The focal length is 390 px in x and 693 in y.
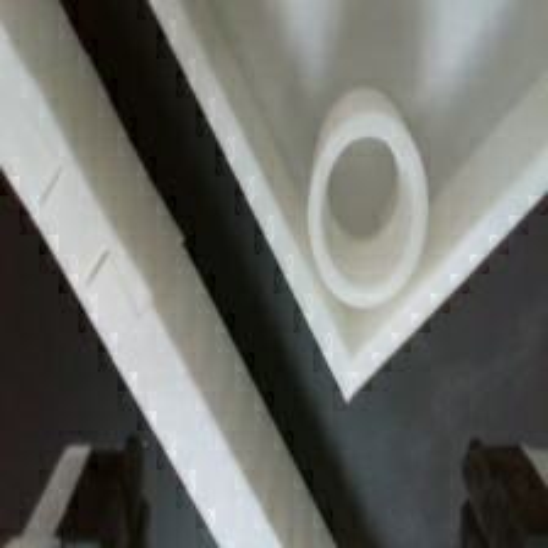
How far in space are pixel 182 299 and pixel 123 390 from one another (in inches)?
1.98

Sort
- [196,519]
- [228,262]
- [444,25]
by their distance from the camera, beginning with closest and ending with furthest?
1. [444,25]
2. [228,262]
3. [196,519]

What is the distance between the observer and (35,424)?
0.582 ft

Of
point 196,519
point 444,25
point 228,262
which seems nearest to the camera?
point 444,25

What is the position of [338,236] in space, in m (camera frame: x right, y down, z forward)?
(0.020, -0.006, 0.127)

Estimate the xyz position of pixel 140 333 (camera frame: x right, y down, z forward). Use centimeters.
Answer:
(-4.5, 1.2, 12.8)

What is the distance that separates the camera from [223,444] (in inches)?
5.23

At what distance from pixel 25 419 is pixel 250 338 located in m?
0.110

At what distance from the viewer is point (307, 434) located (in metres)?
0.159

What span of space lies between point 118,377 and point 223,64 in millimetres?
95

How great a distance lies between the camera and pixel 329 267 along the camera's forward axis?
0.363ft

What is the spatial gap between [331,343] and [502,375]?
73 millimetres

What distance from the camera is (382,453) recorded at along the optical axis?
6.17 inches

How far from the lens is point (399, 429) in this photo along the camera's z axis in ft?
0.503

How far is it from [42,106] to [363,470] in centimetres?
13.7

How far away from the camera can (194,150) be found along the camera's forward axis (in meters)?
0.140

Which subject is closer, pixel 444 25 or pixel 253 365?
pixel 444 25

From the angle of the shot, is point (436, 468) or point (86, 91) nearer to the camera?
point (86, 91)

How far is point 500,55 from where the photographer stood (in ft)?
0.387

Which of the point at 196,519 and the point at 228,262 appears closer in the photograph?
the point at 228,262

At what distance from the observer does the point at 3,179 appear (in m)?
0.151

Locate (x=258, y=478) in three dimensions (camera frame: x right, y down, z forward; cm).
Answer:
(-0.7, 4.2, 13.8)

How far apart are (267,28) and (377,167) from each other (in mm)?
44
